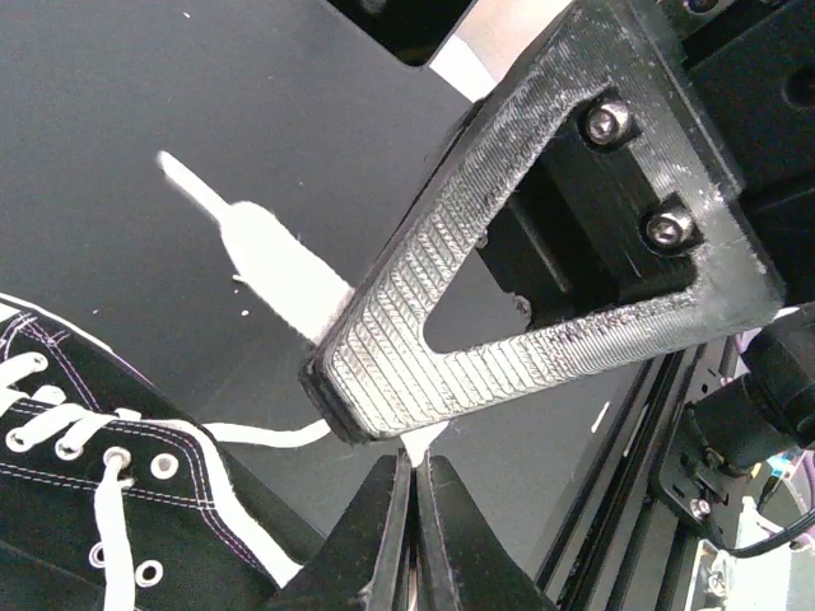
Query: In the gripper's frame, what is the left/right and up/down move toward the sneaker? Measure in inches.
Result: left 4.2 inches, down 3.0 inches
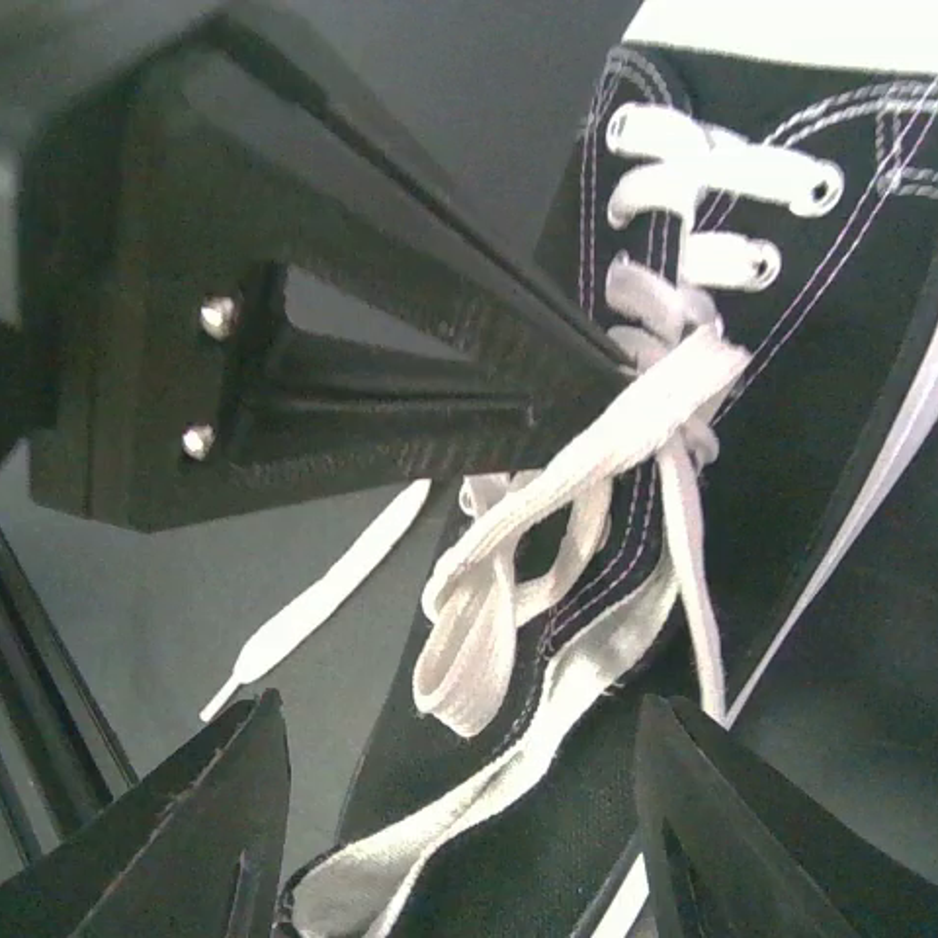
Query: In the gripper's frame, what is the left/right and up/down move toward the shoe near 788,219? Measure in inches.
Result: right 2.4 inches, up 2.0 inches
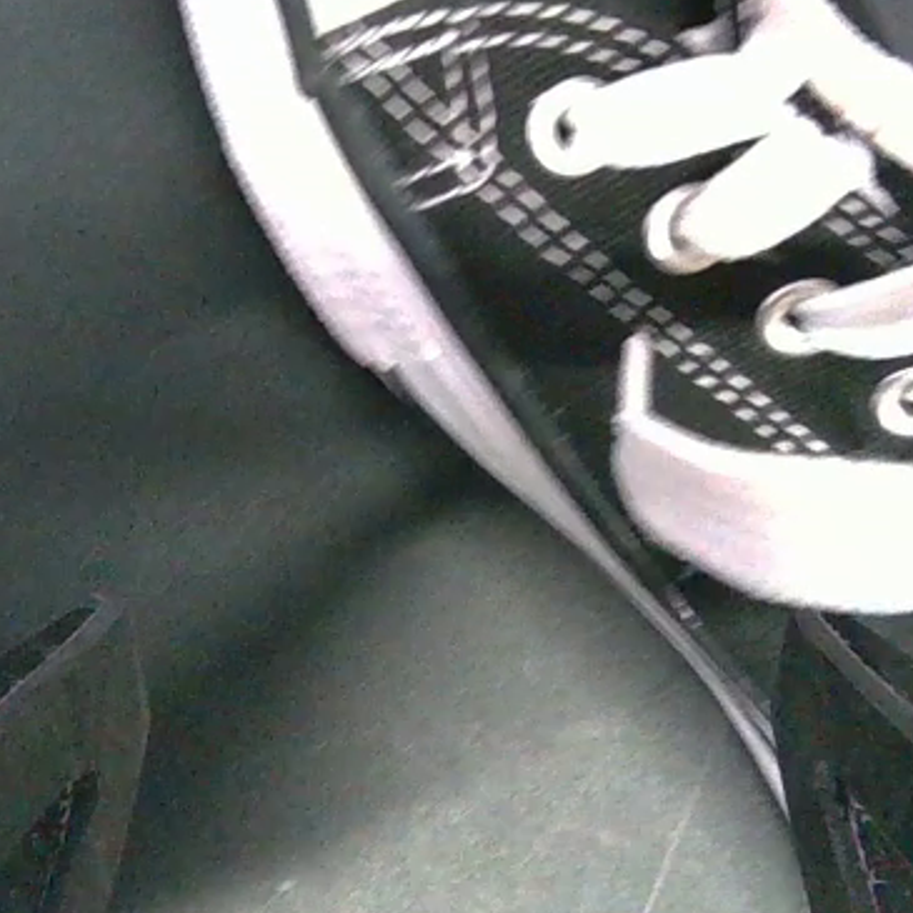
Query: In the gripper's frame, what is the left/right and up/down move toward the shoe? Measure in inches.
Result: right 0.5 inches, up 1.8 inches
